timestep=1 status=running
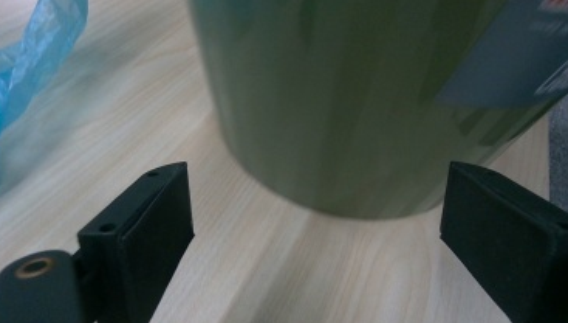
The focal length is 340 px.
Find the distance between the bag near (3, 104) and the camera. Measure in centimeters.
18.1 cm

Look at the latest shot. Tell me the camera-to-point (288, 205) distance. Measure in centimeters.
16.9 cm

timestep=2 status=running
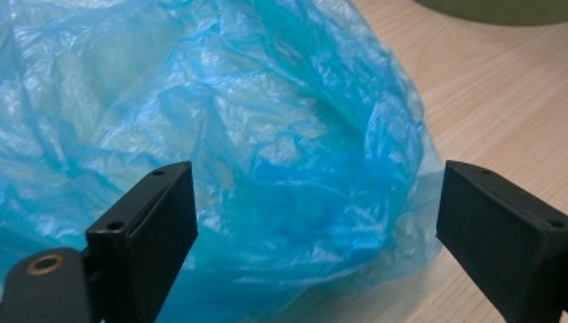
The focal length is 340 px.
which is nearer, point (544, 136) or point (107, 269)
Point (107, 269)

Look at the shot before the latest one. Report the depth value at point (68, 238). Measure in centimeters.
15.2 cm

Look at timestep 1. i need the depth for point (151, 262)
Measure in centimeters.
7.6 cm

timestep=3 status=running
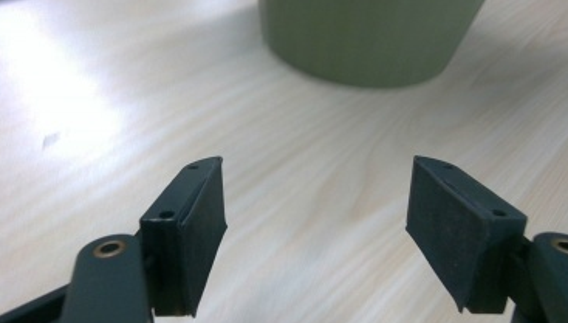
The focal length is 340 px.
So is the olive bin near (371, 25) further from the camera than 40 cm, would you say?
No

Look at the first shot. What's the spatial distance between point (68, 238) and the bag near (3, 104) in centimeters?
8.8 cm

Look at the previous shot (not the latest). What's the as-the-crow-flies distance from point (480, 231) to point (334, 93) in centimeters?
11.4 cm

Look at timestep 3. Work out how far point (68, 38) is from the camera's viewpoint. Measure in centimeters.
27.6 cm

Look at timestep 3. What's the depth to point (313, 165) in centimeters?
19.9 cm

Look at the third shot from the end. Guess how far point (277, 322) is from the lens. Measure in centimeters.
13.5 cm

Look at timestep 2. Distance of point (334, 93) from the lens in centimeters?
17.8 cm

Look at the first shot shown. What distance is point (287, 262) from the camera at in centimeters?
15.0 cm

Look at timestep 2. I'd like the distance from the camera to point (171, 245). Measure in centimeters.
8.2 cm

